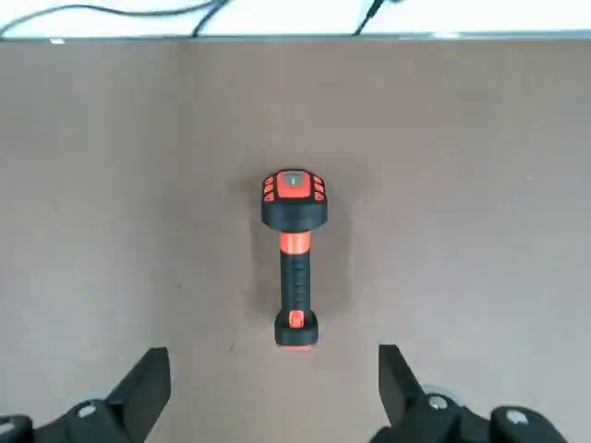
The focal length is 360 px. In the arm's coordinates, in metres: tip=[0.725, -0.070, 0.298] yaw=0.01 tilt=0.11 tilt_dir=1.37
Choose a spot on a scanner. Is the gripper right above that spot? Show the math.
Scanner: pixel (294, 254)
Going straight down, the gripper lands at: (284, 272)
Error right in the image ≈ 0.010 m
Error up in the image ≈ 0.020 m
Image right, in the arm's axes = (cos(yaw), sin(yaw)) = (cos(0.01), sin(0.01)) = (1.000, 0.010)
Image up, in the arm's axes = (-sin(yaw), cos(yaw)) = (-0.010, 1.000)
Move = error right × image right + error up × image up = 0.010 × (1.000, 0.010) + 0.020 × (-0.010, 1.000) = (0.010, 0.020) m
Goal = tip + move = (0.725, -0.070) + (0.010, 0.020) = (0.735, -0.050) m
Distance to move = √(0.010² + 0.020²) = 0.022 m
Lined up (within 0.02 m)? 0.022 ≥ 0.02, so no
